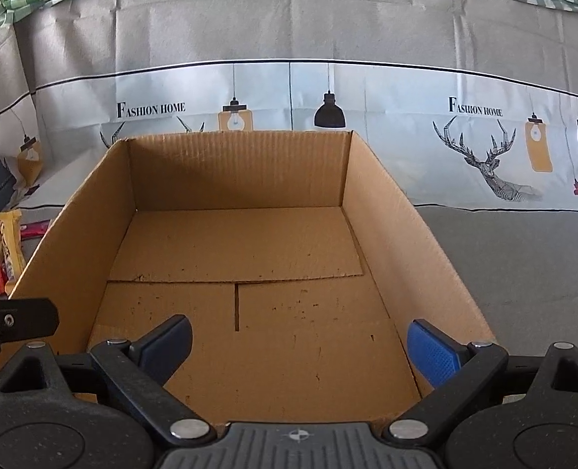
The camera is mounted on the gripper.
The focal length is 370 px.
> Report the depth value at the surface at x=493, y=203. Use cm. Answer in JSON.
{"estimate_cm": 54.7}
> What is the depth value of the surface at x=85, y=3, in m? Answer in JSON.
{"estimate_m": 0.512}
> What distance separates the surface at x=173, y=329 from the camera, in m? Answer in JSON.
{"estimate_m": 0.115}
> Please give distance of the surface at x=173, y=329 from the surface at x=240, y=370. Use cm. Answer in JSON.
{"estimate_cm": 17.9}
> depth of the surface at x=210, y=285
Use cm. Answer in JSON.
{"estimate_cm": 35.3}
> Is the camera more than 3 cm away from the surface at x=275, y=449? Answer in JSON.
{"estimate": true}
